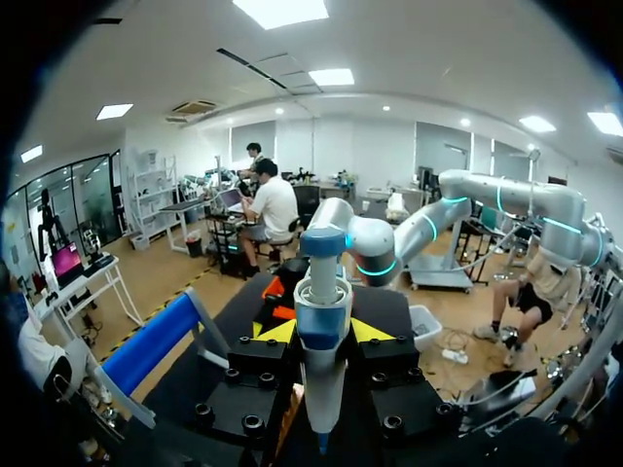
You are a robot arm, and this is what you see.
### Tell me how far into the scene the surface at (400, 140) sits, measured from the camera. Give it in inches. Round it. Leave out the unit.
176

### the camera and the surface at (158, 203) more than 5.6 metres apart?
No.

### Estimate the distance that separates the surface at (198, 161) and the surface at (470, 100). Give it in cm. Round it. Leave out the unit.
642

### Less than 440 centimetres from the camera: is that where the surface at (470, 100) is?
Yes.

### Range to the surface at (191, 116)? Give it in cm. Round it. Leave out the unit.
339

